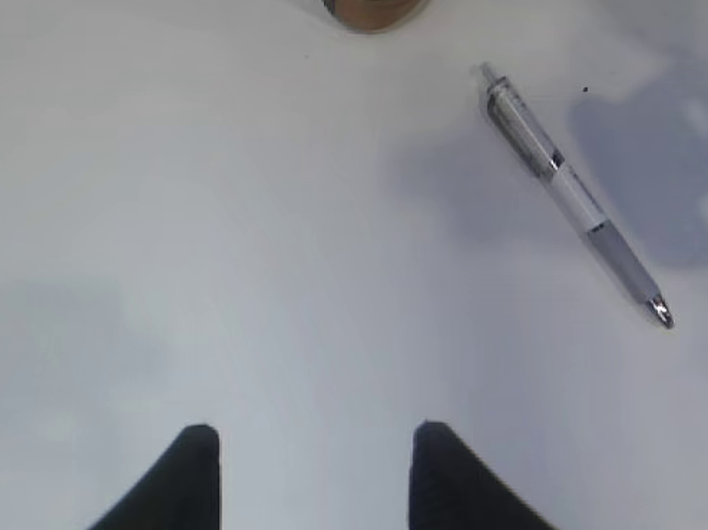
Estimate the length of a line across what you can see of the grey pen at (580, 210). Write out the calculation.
Real size ≈ 14.5 cm
Edge pixels: (482, 75), (665, 326)
Apparent size = sqrt((665 - 482)^2 + (326 - 75)^2) = 311 px
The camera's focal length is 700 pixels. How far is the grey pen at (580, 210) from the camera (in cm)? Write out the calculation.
Depth = focal length * real size / apparent size = 700 * 14.5 / 311 = 32.6 cm
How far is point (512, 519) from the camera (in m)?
0.087
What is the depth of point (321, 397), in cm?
33.2
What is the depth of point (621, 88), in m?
0.339
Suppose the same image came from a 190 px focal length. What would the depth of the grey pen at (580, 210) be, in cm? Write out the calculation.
Depth = focal length * real size / apparent size = 190 * 14.5 / 311 = 8.9 cm
